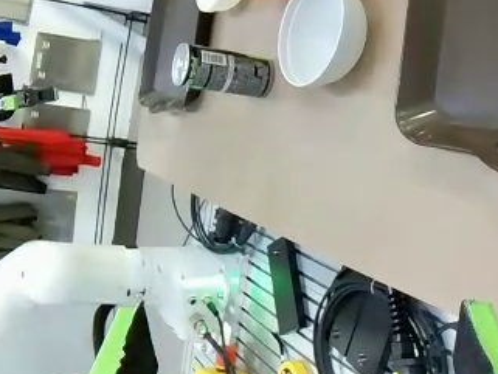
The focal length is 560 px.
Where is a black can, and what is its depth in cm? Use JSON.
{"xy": [200, 69], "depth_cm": 63.5}
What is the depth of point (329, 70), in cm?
50.3
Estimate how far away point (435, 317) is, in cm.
60.5
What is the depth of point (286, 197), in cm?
63.2
